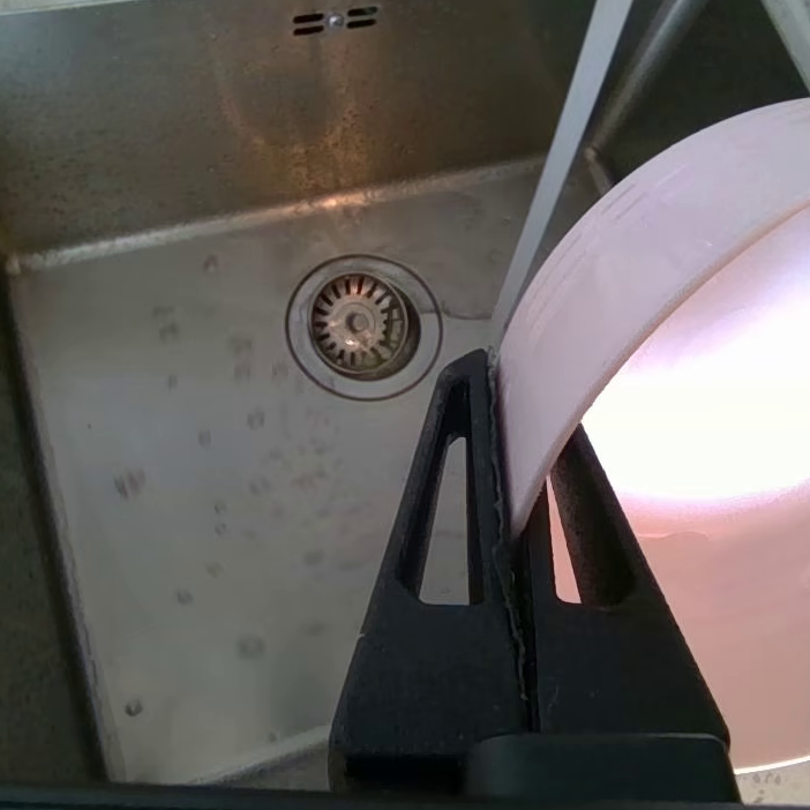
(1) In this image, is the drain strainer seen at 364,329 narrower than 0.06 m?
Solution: No.
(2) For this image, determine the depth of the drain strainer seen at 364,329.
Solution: 56.9 cm.
